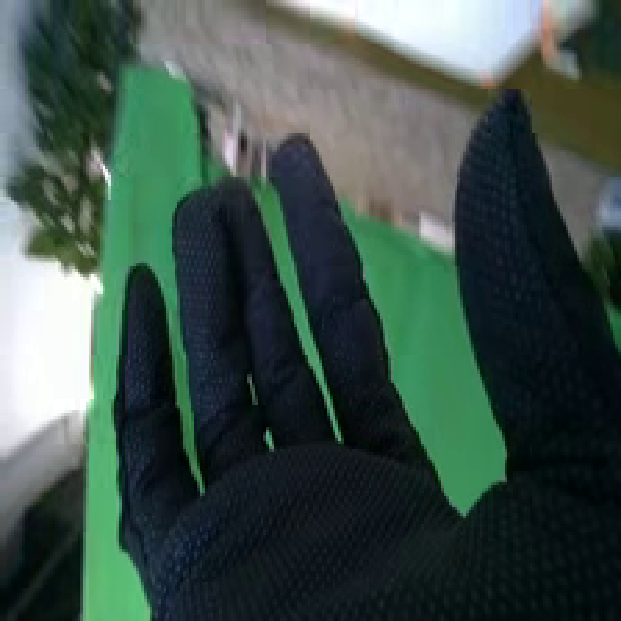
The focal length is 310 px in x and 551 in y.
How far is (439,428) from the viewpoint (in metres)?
0.911

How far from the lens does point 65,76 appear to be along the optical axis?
2332 mm

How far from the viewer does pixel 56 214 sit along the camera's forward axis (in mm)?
2393

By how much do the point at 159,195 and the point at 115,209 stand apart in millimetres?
120

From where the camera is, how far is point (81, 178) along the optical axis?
7.923 ft

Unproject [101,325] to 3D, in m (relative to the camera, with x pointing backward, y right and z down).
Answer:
(-0.859, -0.586, 0.027)

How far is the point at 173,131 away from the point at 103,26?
2.254m

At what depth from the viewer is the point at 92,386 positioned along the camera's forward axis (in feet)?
2.904

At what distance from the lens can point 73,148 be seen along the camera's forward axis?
2.388 m

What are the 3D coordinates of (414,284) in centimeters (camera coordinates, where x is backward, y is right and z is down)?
(-88.8, 28.7, -3.9)

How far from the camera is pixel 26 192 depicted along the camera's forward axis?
2.313m

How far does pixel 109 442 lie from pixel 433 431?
0.948 m

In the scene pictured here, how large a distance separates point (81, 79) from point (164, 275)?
7.316ft

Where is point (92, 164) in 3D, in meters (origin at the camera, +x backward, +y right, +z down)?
(-2.417, -1.715, -0.628)

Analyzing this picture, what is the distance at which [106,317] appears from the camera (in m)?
0.858

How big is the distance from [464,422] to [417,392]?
146 millimetres

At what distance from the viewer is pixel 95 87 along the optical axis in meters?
2.370
